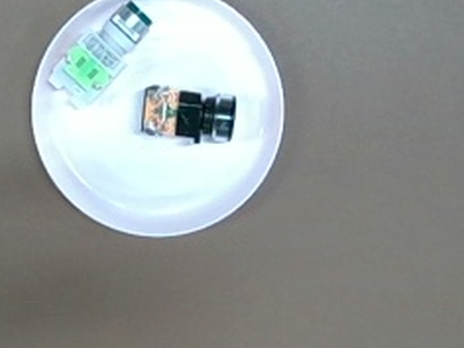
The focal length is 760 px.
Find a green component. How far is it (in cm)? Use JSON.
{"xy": [85, 69], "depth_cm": 54.2}
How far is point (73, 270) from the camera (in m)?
0.594
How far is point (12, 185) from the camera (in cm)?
58.6
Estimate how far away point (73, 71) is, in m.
0.543
